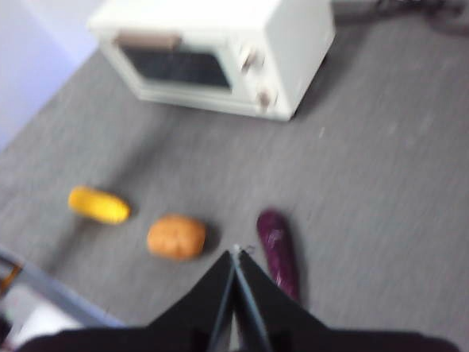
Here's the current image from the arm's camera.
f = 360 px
Question: How distant is the eggplant from the gripper fingertips, in inches? Round it.
Answer: 13 inches

